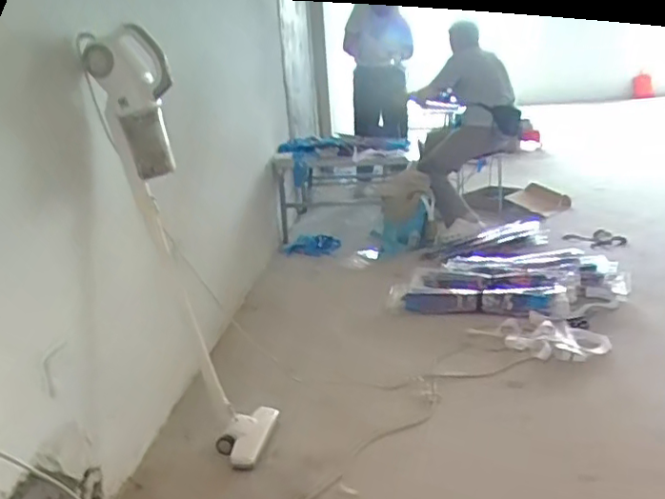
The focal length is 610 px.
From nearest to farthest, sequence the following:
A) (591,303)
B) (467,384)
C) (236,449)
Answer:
(236,449) → (467,384) → (591,303)

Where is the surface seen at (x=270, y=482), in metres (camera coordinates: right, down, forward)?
(-0.149, 0.558, 1.460)

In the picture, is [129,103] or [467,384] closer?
[129,103]

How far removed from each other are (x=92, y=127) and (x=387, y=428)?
102.6 cm

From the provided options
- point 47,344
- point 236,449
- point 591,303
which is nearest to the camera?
point 47,344

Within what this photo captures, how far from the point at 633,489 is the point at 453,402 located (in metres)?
0.507

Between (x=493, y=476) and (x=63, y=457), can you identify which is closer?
(x=63, y=457)

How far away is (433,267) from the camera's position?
243.8cm

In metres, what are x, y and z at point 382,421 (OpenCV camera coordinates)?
(0.131, 0.452, 1.602)

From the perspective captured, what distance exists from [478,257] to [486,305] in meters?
0.354

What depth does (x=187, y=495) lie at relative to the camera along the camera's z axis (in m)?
1.436

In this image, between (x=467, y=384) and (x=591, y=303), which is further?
(x=591, y=303)

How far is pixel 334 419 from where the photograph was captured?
1611 millimetres

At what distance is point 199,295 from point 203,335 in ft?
0.341

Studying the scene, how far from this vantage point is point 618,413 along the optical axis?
138.4 cm

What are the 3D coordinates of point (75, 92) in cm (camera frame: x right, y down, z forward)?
(-54.7, -33.4, 129.8)

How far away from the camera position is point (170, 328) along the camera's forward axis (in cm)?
149.9

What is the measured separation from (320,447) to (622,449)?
69.4cm

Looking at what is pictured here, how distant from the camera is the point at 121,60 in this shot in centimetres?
130.2

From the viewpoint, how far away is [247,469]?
4.892 feet

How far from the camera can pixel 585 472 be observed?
1351mm

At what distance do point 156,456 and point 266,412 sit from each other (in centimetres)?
30.5

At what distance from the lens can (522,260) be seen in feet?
8.164
